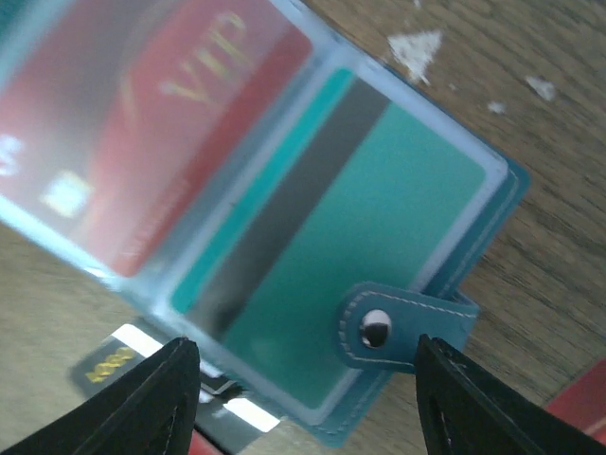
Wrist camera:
In this image, the depth of the spot at column 169, row 434 is roughly 8.3 cm.
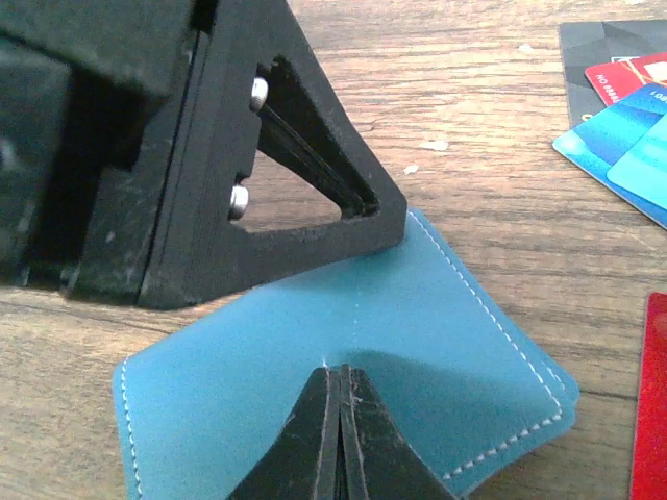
In this image, the depth of the spot at column 398, row 279 is roughly 11.2 cm.
